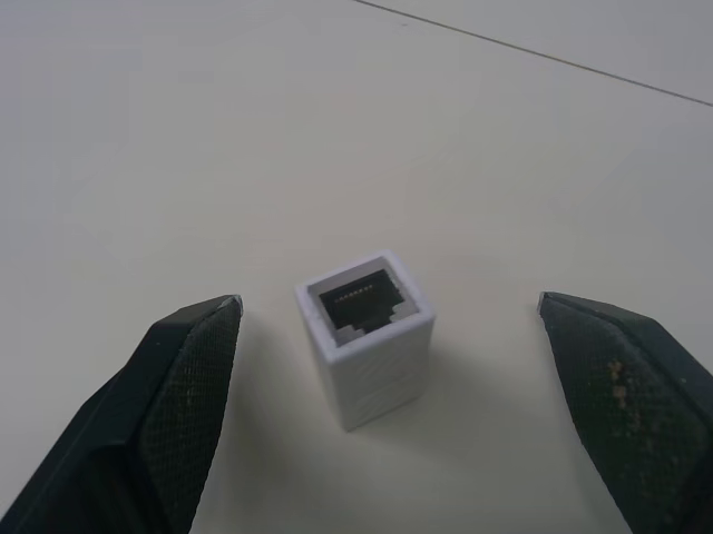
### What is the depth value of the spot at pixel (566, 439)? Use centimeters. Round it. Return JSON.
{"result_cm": 9}

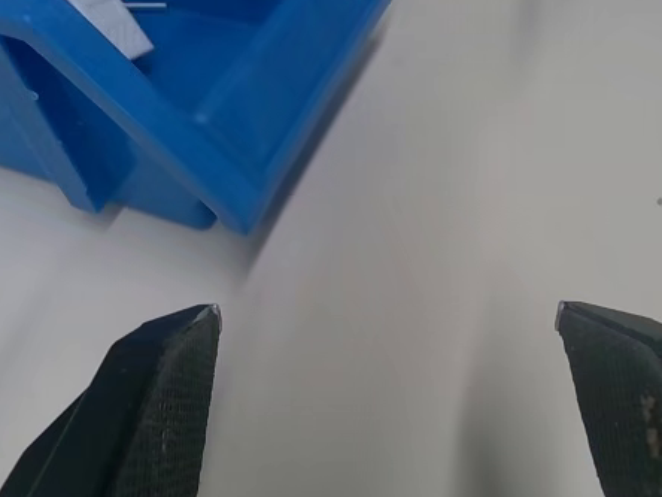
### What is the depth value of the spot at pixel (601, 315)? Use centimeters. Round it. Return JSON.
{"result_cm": 9}

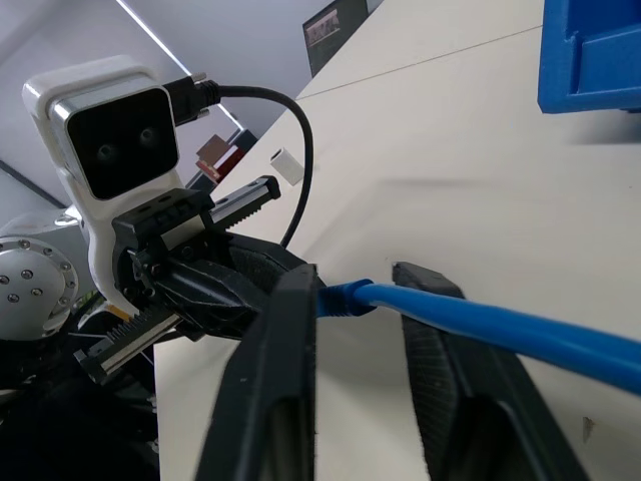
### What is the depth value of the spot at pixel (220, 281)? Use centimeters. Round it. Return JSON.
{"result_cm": 13}

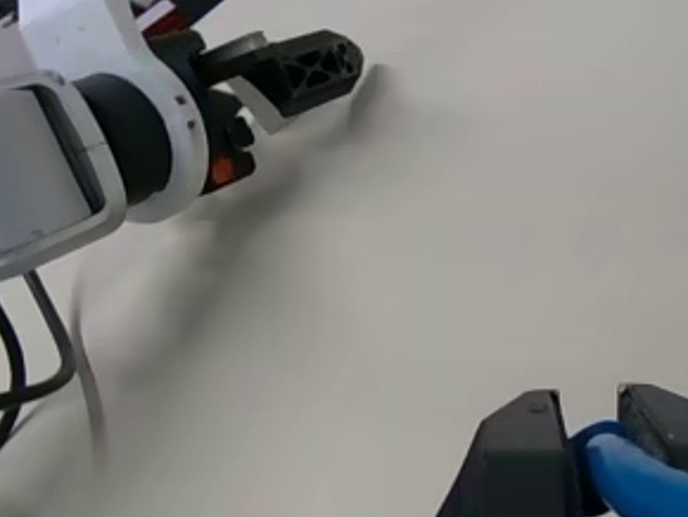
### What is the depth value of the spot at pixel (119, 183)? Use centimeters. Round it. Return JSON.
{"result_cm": 33}

